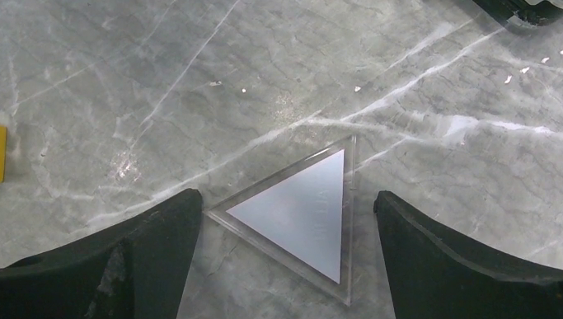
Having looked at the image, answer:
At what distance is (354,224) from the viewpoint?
6.03 inches

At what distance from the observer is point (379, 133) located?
15.4 cm

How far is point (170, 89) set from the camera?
16.0 cm

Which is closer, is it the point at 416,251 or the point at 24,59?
the point at 416,251

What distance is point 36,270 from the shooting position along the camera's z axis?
0.07m

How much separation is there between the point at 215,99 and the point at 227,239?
61 mm

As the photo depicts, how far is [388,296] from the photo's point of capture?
0.496 ft

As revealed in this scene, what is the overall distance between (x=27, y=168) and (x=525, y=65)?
0.739 ft

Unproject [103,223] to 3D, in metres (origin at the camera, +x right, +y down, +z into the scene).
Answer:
(-0.077, 0.028, 0.159)

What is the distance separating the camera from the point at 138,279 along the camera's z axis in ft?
0.32

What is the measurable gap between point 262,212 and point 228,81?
0.06 m

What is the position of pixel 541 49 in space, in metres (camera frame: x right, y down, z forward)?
(0.117, -0.049, 0.152)

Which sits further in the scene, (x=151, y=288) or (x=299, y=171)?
(x=299, y=171)

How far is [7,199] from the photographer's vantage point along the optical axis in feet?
0.53

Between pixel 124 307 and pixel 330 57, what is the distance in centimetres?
12.1

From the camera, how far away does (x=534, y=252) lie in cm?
14.8

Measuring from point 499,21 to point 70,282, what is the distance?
7.17 inches

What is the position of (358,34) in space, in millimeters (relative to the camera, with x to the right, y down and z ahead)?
(35, -56, 156)

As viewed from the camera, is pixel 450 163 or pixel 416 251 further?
pixel 450 163

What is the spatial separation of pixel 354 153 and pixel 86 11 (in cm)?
13.6

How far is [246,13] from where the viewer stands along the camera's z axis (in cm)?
16.0
